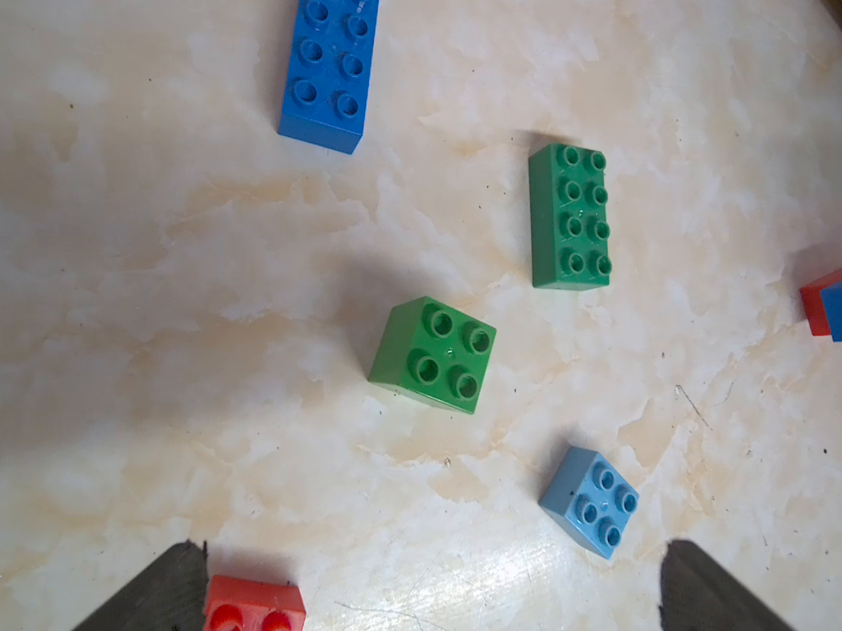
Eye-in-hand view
To pass between the small green brick seen at [433, 351] and the light blue square brick seen at [589, 499] without going around either, which side of the light blue square brick seen at [589, 499] should the fingers skim past, left or right?
Answer:
Left
In the camera image, which one lacks the other on its left side: the small green brick seen at [433, 351] or the light blue square brick seen at [589, 499]?
Answer:
The small green brick
If the image were displayed upside down on a monitor, which of the small green brick seen at [433, 351] or the light blue square brick seen at [589, 499] would a viewer see further up the screen?
Answer:
The light blue square brick
